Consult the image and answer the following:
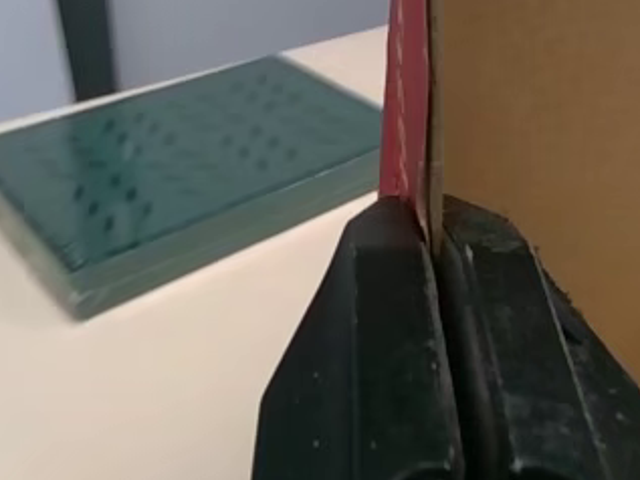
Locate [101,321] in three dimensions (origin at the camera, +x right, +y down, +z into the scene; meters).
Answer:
(-0.109, 0.040, 0.410)

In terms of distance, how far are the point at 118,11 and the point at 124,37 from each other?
30 millimetres

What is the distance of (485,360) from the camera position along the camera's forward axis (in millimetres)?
66

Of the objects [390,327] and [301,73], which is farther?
[301,73]

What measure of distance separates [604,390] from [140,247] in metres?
0.358

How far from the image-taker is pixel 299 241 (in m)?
0.469

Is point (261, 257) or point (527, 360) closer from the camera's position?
point (527, 360)

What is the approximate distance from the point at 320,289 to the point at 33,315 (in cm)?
36.8

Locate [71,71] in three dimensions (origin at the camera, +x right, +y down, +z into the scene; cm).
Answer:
(-25.5, -17.4, 81.2)

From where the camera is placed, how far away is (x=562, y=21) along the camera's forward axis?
143 mm

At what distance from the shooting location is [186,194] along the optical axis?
17.53 inches

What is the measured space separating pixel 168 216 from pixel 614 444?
38.1 cm

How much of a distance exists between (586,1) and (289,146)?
1.173 feet

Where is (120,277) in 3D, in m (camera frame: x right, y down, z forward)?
(-0.099, 0.017, 0.405)

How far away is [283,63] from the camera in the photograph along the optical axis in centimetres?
60.6

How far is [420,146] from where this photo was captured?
3.37 inches

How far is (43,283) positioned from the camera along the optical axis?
0.428m

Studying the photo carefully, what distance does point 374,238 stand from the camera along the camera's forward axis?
78 millimetres

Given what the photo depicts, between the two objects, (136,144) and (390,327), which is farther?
(136,144)

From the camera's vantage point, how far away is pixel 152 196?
1.453 feet
